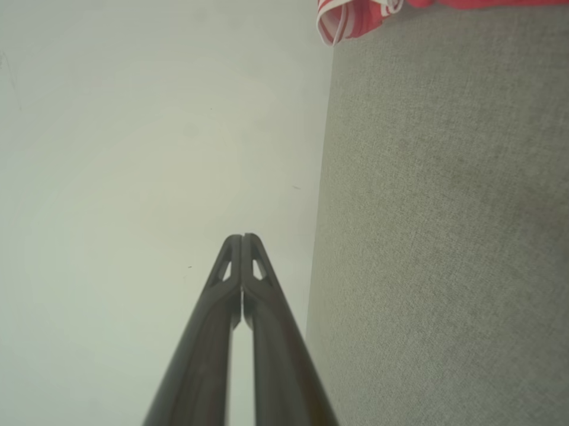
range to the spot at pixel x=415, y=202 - 22.5cm.
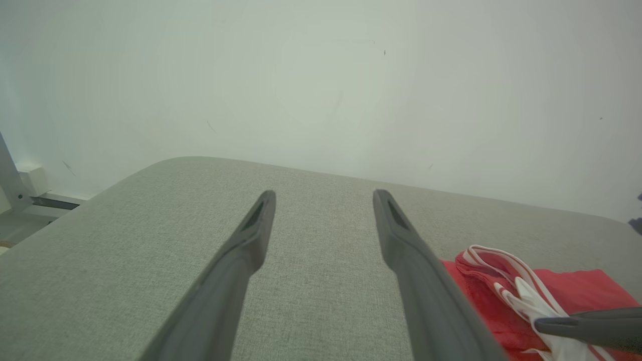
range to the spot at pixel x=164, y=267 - 23.6cm.
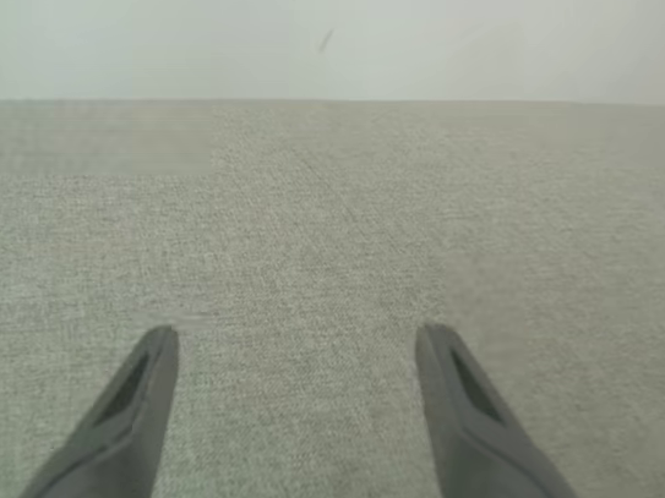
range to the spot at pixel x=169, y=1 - 45.0cm.
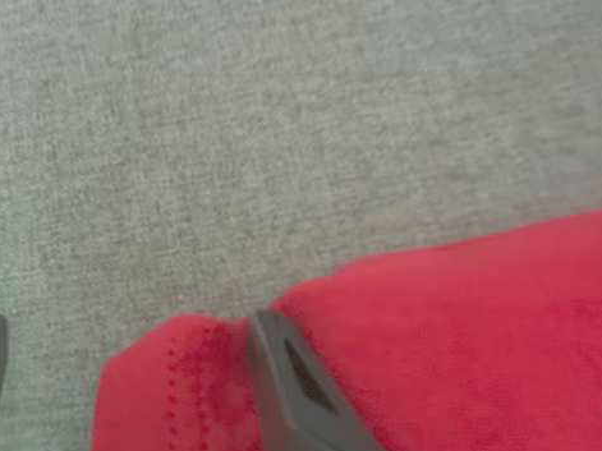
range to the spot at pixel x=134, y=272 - 10.8cm.
